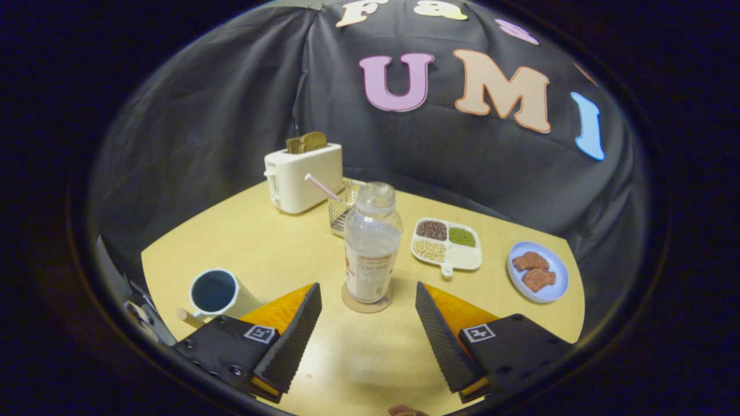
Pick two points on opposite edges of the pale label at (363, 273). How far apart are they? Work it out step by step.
True size: about 5.2 cm
Endpoints: (346, 271), (389, 278)
Size in pixels = sqrt((389 - 346)^2 + (278 - 271)^2) = 44 px
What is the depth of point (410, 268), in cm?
32.8
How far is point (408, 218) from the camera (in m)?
0.469
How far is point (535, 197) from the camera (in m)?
0.480
